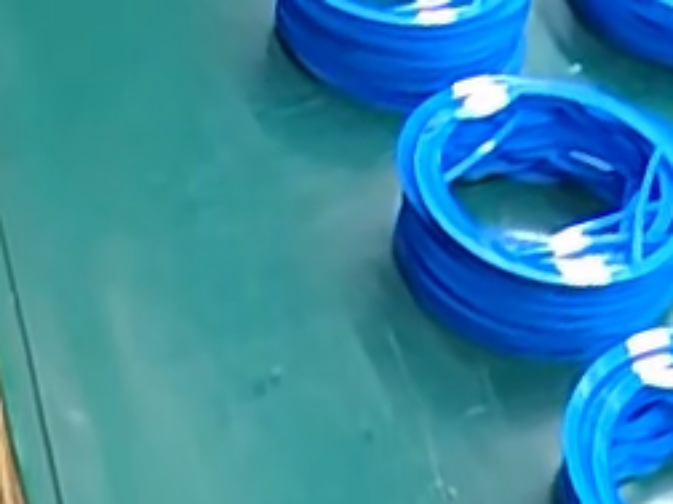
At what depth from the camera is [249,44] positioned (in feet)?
1.92

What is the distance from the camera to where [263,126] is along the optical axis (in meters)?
0.55

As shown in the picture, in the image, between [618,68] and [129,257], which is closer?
[129,257]

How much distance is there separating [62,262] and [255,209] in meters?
0.07

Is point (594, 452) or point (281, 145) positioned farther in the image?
point (281, 145)

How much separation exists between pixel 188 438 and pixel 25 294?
0.08m

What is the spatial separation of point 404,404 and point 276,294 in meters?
0.06

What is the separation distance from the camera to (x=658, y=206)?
493 mm

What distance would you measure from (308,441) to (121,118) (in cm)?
15.9

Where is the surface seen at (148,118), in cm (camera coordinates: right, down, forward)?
(-6.9, -4.9, 54.7)

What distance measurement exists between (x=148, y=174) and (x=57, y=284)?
0.06 m

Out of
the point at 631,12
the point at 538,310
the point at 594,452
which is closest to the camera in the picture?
the point at 594,452

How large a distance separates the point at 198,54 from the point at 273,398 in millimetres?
168

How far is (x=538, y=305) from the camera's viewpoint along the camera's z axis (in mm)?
476

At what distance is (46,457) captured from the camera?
44.3cm

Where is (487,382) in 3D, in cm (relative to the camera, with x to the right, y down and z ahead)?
(4.9, 4.2, 48.1)

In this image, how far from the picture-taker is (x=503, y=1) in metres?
0.56

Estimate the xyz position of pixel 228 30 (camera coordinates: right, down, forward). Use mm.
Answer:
(-43, -89, 592)

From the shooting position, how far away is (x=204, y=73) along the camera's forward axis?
56.6 cm

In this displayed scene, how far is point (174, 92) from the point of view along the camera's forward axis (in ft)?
1.82

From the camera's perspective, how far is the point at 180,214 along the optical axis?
512mm

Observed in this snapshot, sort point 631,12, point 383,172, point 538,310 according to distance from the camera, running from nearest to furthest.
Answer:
point 538,310
point 383,172
point 631,12
